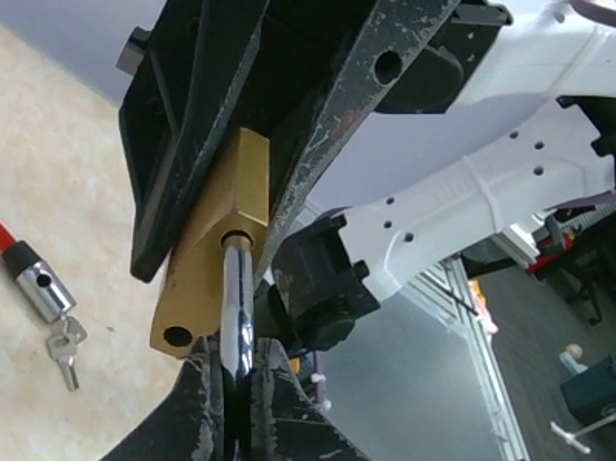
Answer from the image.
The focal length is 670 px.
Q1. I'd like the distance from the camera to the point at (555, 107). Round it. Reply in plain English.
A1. Looking through the camera, the point at (555, 107) is about 50 cm away.

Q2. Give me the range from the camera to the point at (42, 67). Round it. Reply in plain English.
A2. The camera sees the point at (42, 67) at a depth of 64 cm.

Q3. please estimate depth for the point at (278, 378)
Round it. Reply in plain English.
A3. From the lens, the point at (278, 378) is about 11 cm away.

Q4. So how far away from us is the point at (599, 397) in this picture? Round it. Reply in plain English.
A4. The point at (599, 397) has a depth from the camera of 396 cm.

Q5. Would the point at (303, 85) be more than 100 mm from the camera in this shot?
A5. yes

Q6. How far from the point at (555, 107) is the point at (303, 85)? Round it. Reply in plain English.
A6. The Euclidean distance from the point at (303, 85) to the point at (555, 107) measures 34 cm.

